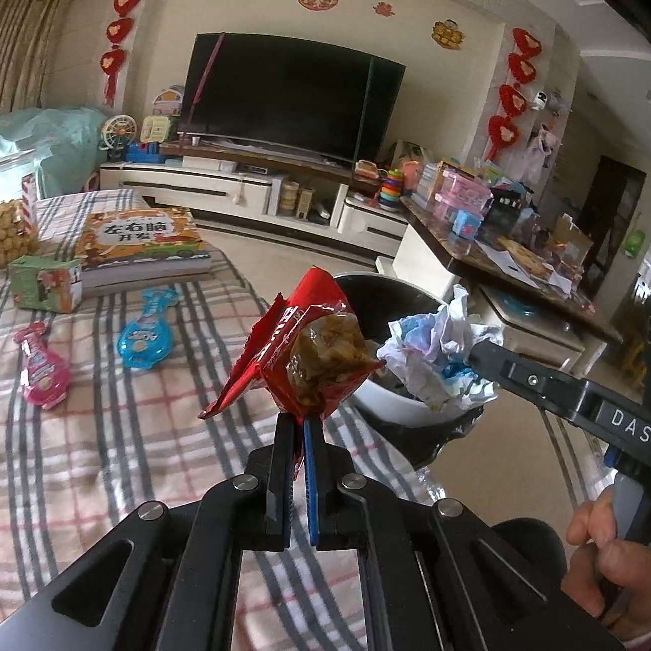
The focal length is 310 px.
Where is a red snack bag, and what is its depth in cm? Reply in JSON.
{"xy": [303, 351], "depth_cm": 11.4}
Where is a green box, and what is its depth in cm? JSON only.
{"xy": [42, 283], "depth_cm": 21.4}
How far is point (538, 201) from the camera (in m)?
1.42
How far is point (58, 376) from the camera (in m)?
0.17
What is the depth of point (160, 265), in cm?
29.2
